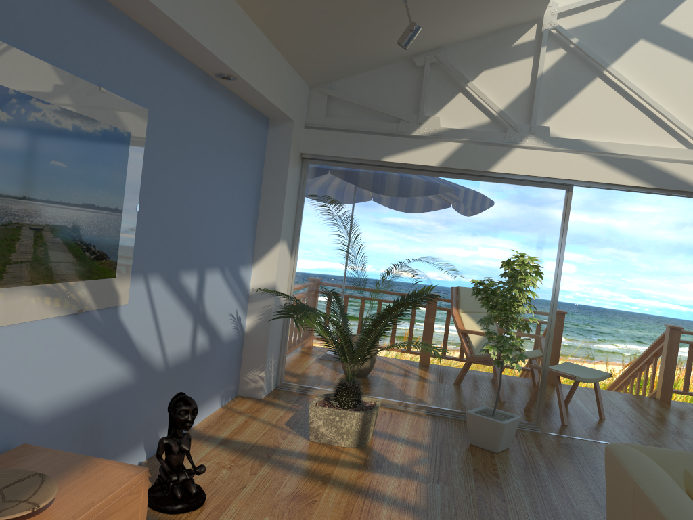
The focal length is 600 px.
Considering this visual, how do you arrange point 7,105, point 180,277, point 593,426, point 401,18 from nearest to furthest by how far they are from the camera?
point 7,105 → point 180,277 → point 401,18 → point 593,426

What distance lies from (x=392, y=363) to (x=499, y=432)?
1168 mm

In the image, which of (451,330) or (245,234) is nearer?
(245,234)

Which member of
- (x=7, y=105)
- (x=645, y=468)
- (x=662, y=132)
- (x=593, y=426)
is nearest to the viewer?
(x=7, y=105)

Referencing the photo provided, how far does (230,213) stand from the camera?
412cm

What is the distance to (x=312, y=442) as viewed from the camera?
12.9ft

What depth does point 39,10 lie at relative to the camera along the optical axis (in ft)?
6.81

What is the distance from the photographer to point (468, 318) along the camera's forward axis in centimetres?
489

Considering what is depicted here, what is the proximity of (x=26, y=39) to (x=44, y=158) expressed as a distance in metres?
0.41

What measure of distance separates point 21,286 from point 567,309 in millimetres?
10334

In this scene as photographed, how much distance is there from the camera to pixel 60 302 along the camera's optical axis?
238cm

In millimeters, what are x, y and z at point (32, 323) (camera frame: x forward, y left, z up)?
(2247, 1175, -239)

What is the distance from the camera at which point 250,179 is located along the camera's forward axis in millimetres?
4427

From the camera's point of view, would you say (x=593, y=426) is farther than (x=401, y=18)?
Yes

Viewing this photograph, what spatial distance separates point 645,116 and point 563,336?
711 cm

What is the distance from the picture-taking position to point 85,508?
1804 mm

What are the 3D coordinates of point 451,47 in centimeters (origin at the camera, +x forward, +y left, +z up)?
(484, -85, 171)

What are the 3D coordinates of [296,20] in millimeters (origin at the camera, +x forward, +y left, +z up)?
(3668, 308, 1462)

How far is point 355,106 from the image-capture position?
4984 millimetres

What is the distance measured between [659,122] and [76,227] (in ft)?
13.8

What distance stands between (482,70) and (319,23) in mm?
1625

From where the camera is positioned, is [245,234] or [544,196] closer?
[245,234]

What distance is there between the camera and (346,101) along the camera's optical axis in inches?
196
